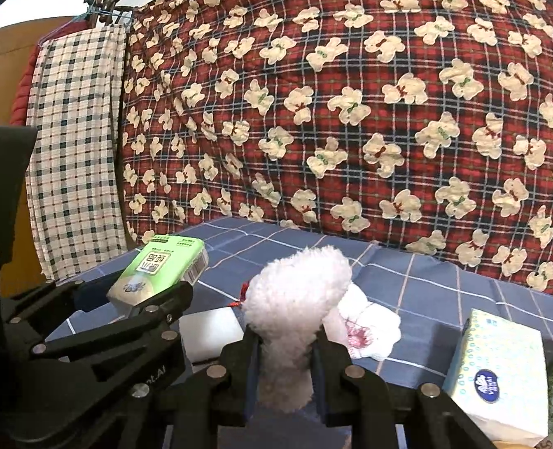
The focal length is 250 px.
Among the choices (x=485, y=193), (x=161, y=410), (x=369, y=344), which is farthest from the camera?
(x=485, y=193)

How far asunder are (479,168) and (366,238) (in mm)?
258

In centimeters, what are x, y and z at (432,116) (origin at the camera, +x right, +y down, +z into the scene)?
(24.8, -18.4, 32.7)

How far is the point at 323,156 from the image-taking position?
453 millimetres

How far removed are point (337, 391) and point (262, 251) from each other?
1.229 ft

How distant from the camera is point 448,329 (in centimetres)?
22.7

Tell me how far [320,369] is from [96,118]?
1001 millimetres

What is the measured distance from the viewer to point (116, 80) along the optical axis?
0.68 metres

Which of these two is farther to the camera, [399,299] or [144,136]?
[144,136]

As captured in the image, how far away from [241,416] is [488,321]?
22.6 centimetres

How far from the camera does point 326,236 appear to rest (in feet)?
1.62

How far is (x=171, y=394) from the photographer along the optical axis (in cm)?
6.2

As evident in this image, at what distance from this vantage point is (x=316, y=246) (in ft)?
1.50

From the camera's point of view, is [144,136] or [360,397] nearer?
[360,397]

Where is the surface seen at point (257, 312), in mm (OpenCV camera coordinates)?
(-8, 35, 97)

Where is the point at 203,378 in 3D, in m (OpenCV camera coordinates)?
(-0.024, 0.049, 0.068)

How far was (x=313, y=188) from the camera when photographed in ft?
1.59

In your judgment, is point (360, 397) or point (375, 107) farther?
point (375, 107)

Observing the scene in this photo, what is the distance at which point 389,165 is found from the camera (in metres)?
0.40

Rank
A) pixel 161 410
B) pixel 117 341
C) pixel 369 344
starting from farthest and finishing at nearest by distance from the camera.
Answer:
pixel 369 344
pixel 117 341
pixel 161 410

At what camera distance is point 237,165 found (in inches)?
22.60

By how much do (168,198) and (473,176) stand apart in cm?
79.9

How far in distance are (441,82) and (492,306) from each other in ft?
1.18
